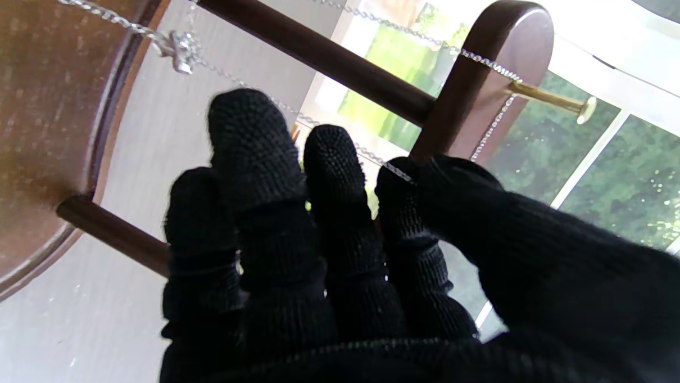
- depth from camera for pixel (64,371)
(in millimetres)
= 270
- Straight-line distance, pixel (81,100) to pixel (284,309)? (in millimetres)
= 151
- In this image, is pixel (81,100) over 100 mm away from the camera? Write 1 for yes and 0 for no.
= 1
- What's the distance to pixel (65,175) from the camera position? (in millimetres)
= 163
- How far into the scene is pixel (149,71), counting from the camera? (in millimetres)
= 188
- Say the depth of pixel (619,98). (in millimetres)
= 465
